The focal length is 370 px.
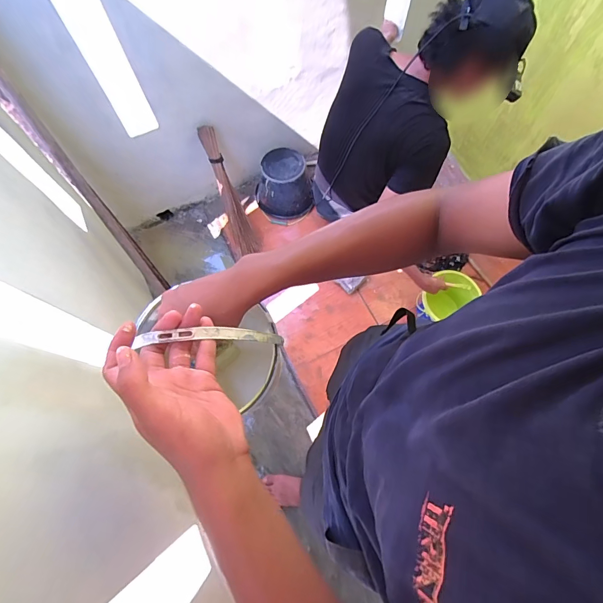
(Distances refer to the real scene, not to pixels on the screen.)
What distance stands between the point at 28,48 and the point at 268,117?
750 mm

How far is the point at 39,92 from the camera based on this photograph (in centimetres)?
100.3

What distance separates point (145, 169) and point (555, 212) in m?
1.455

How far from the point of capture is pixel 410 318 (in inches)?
19.46

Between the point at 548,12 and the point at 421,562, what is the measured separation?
1485mm

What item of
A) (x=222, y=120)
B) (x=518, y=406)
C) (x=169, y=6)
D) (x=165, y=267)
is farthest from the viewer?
(x=165, y=267)

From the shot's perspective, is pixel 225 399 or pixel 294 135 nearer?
pixel 225 399

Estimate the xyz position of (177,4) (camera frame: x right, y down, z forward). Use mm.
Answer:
(-340, -820, 1018)

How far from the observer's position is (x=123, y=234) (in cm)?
110.7

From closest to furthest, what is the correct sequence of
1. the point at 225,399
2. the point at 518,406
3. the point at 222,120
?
the point at 518,406, the point at 225,399, the point at 222,120

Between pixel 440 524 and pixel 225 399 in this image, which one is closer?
pixel 440 524

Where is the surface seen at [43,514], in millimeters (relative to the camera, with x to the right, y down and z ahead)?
(-338, 280, 500)

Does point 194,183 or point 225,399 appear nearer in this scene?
point 225,399

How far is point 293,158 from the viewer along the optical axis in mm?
1552

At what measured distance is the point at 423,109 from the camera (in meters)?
0.949

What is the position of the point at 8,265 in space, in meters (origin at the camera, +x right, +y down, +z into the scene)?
(-0.514, -0.064, 0.665)

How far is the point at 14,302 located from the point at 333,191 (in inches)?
36.66

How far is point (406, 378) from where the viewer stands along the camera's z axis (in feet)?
1.090

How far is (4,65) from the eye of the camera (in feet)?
2.950

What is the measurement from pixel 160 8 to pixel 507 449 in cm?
130.0

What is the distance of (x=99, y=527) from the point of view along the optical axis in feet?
1.845

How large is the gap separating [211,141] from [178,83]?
0.234 m

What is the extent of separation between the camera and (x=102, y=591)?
20.48 inches
